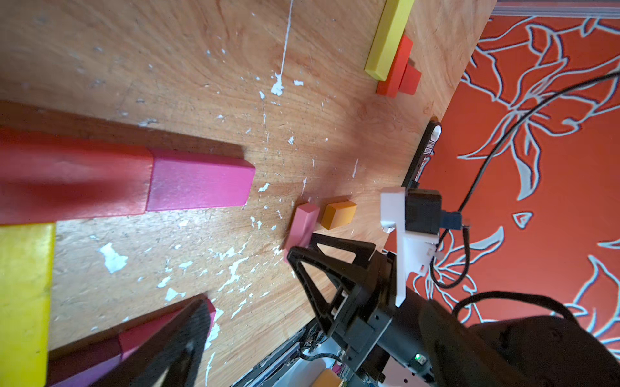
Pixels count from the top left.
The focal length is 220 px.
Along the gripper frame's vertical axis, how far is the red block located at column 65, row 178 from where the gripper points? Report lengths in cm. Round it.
5 centimetres up.
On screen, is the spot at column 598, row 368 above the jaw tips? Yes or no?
No.
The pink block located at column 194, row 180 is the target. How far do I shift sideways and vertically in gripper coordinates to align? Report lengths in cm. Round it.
7 centimetres to the left, 4 centimetres up.
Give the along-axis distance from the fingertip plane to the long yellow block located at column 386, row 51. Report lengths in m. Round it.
~0.19 metres.
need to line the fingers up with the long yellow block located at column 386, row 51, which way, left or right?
Right.
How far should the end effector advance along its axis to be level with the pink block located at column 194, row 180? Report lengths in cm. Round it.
~5 centimetres.
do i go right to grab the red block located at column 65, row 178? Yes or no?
No.
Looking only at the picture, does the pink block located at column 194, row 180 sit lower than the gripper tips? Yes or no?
No.
